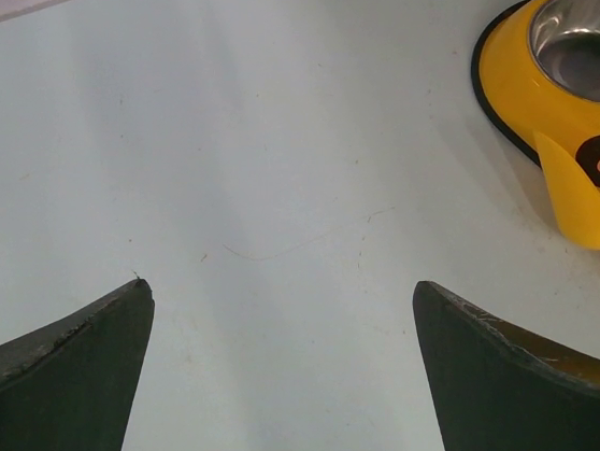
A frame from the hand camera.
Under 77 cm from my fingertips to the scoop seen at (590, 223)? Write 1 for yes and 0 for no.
1
